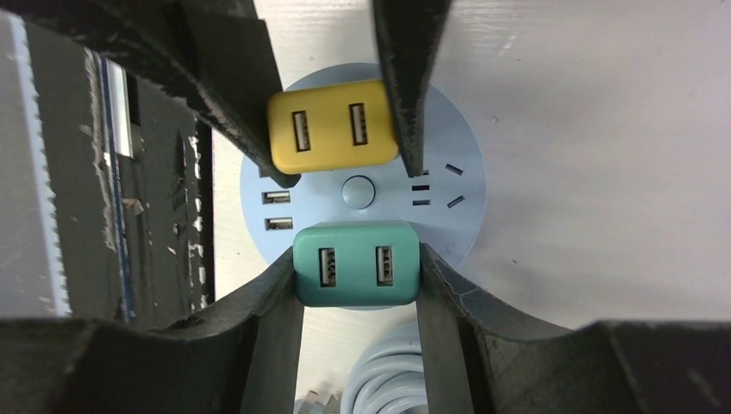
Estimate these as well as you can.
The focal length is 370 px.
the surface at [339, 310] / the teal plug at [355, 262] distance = 11.0 centimetres
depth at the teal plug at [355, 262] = 11.6 centimetres
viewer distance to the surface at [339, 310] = 21.7 centimetres
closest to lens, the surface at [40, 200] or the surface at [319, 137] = the surface at [319, 137]
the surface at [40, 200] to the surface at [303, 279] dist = 24.3 centimetres
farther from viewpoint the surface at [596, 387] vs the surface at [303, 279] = the surface at [303, 279]
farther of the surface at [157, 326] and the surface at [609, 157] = the surface at [157, 326]
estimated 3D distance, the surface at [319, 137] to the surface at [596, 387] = 9.3 centimetres
